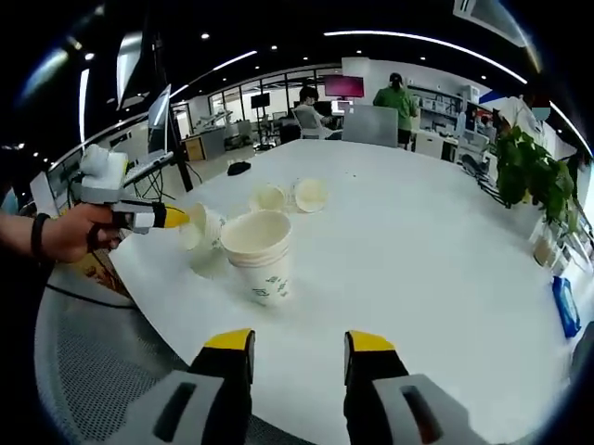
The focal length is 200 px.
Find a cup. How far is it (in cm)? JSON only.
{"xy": [254, 238], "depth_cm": 21.8}
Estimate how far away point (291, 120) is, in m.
3.96
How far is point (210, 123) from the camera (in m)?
4.26
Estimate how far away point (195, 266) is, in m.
0.31
